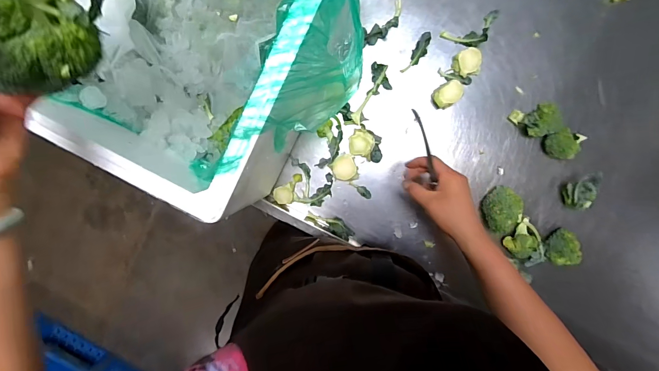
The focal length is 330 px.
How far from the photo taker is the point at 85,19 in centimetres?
27.1

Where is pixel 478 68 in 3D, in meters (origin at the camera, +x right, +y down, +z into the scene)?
(0.274, -0.216, 0.617)

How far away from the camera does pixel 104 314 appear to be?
1.594 meters

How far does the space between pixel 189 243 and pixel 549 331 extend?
1.462m

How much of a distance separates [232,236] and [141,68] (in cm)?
108.4

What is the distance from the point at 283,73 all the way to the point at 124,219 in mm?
1474

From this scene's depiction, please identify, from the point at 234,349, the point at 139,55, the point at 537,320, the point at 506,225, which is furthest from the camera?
the point at 506,225

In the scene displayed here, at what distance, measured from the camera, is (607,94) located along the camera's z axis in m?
0.611

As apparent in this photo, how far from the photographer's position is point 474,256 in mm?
436

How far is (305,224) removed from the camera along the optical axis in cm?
65.5

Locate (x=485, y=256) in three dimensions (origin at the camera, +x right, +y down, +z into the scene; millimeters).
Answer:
(201, 92, 432)

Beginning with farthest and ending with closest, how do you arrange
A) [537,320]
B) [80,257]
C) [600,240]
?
[80,257] > [600,240] > [537,320]

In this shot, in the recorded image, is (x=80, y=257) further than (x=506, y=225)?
Yes

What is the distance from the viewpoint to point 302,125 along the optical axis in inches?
19.23

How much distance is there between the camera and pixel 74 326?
1580 millimetres

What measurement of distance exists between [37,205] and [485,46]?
6.041 ft

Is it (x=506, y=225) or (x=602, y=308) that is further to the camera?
(x=602, y=308)

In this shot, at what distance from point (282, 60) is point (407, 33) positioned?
13.00 inches

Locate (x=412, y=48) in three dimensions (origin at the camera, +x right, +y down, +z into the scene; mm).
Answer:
(156, -258, 627)

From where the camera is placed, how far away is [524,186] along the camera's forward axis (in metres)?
0.641

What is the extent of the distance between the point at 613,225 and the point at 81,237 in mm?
1896

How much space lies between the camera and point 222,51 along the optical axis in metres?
0.543

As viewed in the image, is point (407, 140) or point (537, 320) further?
point (407, 140)
